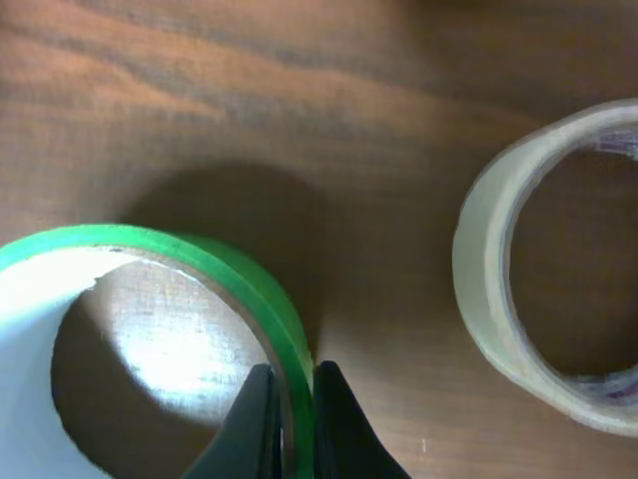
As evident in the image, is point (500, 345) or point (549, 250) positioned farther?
point (549, 250)

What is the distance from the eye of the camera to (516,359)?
0.12m

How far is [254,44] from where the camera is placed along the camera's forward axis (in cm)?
13.6

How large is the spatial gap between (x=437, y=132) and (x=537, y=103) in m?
0.03

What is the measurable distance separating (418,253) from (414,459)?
0.213 ft

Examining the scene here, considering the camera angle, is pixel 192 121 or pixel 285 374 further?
pixel 192 121

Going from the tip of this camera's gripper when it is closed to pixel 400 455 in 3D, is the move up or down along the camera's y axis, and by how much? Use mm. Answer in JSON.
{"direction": "down", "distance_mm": 34}

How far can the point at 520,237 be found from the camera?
0.14 meters

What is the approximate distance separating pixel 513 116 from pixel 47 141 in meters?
0.15

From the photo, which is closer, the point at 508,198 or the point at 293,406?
the point at 293,406

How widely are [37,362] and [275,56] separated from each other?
0.12m

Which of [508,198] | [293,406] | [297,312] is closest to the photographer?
[293,406]

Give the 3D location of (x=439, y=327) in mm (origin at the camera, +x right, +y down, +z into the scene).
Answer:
(38, 28, 138)

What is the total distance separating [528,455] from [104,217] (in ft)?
0.51

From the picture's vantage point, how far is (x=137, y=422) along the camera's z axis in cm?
13.2

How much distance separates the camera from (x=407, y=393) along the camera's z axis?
0.14 m

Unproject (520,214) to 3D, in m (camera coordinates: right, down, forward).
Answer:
(0.064, -0.008, 0.140)

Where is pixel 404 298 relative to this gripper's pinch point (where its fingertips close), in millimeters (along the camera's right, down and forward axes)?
(31, -16, 43)

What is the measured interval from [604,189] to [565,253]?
0.080 feet

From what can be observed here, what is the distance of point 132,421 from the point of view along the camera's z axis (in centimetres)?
13.2

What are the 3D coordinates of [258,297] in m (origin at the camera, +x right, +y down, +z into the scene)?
(-0.012, 0.011, 0.085)

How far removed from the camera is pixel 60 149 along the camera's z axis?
0.13m

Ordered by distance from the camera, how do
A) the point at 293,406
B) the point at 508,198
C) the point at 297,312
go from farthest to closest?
the point at 297,312, the point at 508,198, the point at 293,406

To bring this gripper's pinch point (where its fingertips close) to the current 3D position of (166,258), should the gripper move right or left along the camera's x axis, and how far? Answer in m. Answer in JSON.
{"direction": "left", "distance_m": 0.026}

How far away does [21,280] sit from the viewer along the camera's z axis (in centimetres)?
9.1

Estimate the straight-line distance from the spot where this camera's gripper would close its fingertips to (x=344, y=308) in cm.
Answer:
4.5

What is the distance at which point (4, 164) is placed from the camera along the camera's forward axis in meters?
0.13
